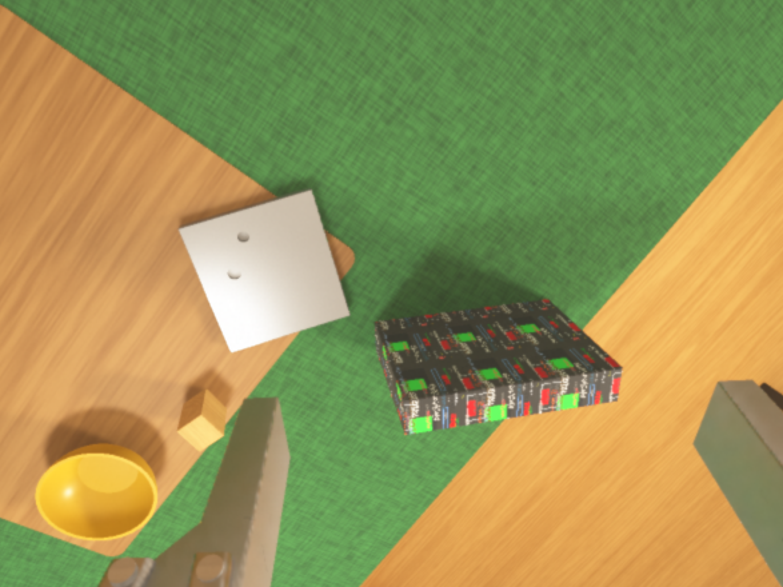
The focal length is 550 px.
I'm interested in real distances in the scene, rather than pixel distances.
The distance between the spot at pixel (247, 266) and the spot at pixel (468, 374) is 0.198m.
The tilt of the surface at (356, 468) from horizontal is 0°.
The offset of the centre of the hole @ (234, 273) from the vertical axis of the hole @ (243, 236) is 0.033m.
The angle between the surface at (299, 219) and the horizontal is 0°.
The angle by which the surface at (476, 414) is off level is 0°.
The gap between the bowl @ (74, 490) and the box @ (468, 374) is 0.224m.
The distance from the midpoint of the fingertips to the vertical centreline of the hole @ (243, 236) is 0.098m.
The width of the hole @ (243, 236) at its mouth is 0.009m.
